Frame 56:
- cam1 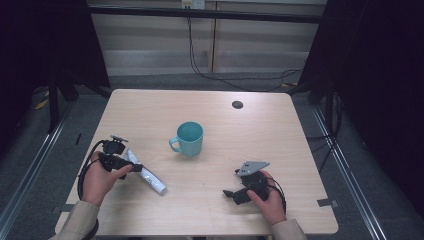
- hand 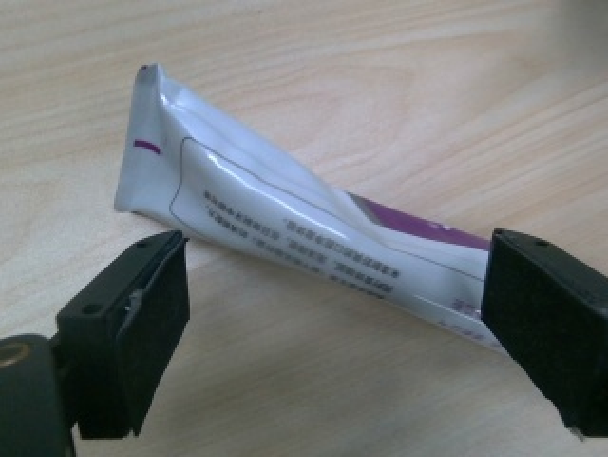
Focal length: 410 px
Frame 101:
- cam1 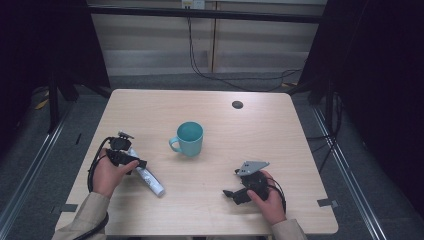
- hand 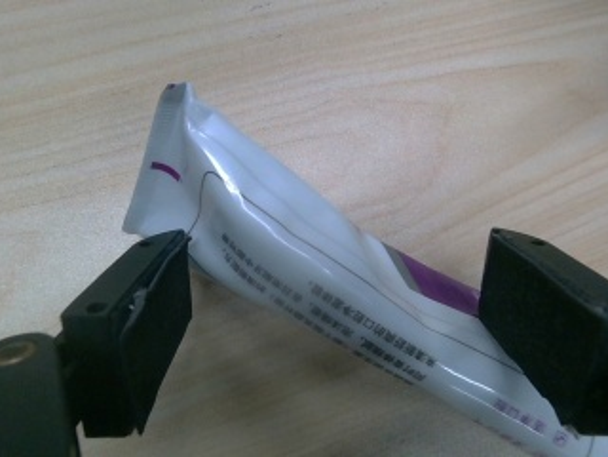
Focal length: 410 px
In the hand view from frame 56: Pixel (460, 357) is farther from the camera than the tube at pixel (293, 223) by 0.04 m.
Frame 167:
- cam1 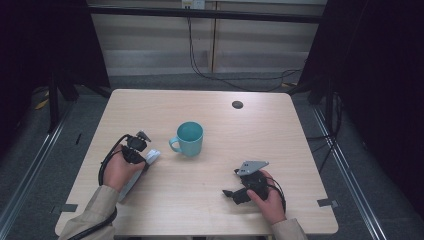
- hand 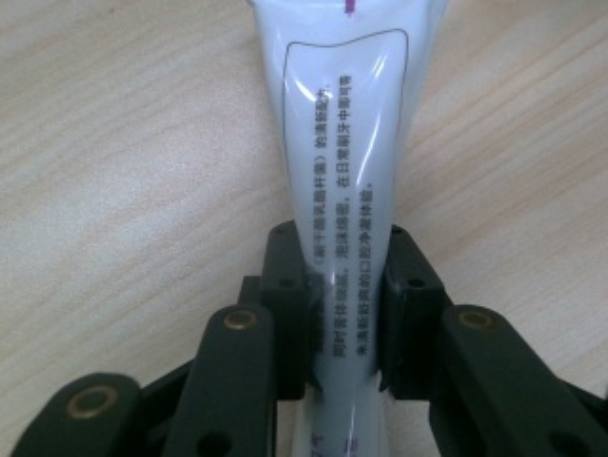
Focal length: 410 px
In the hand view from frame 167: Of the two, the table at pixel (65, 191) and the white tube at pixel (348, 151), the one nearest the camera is the white tube.
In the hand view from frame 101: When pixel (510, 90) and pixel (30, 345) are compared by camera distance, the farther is pixel (510, 90).
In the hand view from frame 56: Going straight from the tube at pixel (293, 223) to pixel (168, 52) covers 0.08 m.
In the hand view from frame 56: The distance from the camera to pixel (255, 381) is 0.12 m.
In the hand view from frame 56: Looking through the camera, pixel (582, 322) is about 0.07 m away.
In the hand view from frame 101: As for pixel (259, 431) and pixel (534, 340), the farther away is pixel (259, 431).
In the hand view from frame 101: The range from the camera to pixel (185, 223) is 0.09 m.
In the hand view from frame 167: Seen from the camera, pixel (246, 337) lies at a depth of 0.07 m.
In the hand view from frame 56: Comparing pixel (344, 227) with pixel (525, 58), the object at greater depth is pixel (525, 58).
